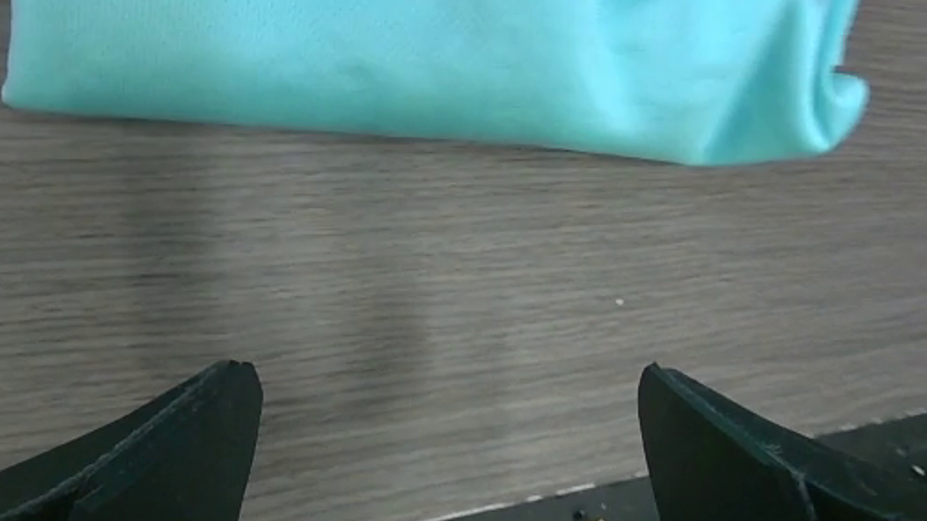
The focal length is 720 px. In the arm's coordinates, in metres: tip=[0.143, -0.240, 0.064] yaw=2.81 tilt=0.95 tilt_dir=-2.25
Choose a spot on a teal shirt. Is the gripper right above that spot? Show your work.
Teal shirt: at (618, 6)
Going straight down, the gripper lands at: (371, 368)
Error right in the image ≈ 0.045 m
Error up in the image ≈ 0.087 m
Image right, in the arm's axes = (cos(yaw), sin(yaw)) = (cos(2.81), sin(2.81)) = (-0.946, 0.326)
Image up, in the arm's axes = (-sin(yaw), cos(yaw)) = (-0.326, -0.946)
Move = error right * image right + error up * image up = 0.045 * (-0.946, 0.326) + 0.087 * (-0.326, -0.946) = (-0.071, -0.068) m
New position = tip + move = (0.143, -0.240) + (-0.071, -0.068) = (0.072, -0.308) m
Distance to move = sqrt((-0.071)^2 + (-0.068)^2) = 0.098 m
Lined up (within 0.02 m)? 0.098 >= 0.02, so no
